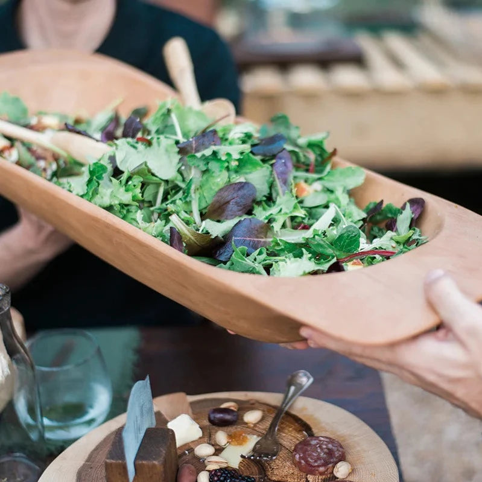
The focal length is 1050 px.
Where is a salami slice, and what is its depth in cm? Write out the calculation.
Location: (318, 455)
Opposite edges: (293, 458), (344, 452)
Size in the image = sqrt((344 - 293)^2 + (458 - 452)^2) = 51 px
Physical size: about 4.6 cm
Depth = focal length * physical size / size in the image = 1050 * 4.6 / 51 = 94.7 cm
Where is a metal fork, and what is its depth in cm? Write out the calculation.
Location: (270, 437)
Opposite edges: (258, 459), (305, 371)
Size in the image = sqrt((305 - 258)^2 + (459 - 371)^2) = 100 px
Physical size: about 9.3 cm
Depth = focal length * physical size / size in the image = 1050 * 9.3 / 100 = 97.7 cm
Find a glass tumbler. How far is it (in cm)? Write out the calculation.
Location: (70, 382)
Opposite edges: (62, 329), (79, 437)
Size in the image = sqrt((79 - 62)^2 + (437 - 329)^2) = 109 px
Physical size: about 11.0 cm
Depth = focal length * physical size / size in the image = 1050 * 11.0 / 109 = 106.0 cm
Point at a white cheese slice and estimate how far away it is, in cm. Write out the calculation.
Location: (238, 451)
Opposite edges: (226, 459), (260, 437)
Size in the image = sqrt((260 - 226)^2 + (459 - 437)^2) = 40 px
Physical size: about 3.7 cm
Depth = focal length * physical size / size in the image = 1050 * 3.7 / 40 = 97.1 cm
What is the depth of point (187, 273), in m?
0.860
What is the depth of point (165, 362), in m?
1.182
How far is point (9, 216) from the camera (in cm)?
147.9
